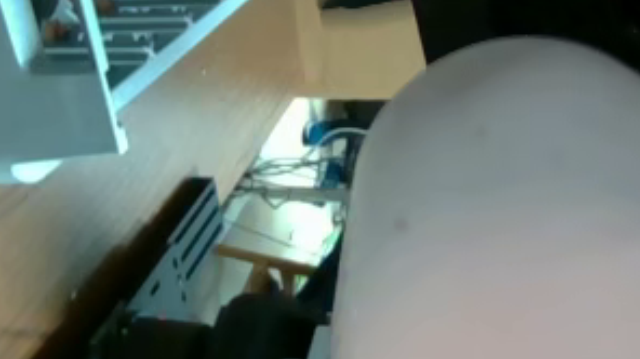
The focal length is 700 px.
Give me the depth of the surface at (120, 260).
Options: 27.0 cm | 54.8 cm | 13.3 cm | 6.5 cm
54.8 cm

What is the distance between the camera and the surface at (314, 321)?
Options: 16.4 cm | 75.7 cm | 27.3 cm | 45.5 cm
45.5 cm

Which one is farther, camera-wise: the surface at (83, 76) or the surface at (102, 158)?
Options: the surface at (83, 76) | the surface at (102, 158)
the surface at (102, 158)

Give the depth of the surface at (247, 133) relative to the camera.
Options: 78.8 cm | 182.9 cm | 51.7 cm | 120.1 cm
78.8 cm

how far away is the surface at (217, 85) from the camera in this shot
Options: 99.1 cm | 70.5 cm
70.5 cm

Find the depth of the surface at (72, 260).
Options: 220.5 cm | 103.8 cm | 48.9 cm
48.9 cm

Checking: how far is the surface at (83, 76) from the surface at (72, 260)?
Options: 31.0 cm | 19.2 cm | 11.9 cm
19.2 cm

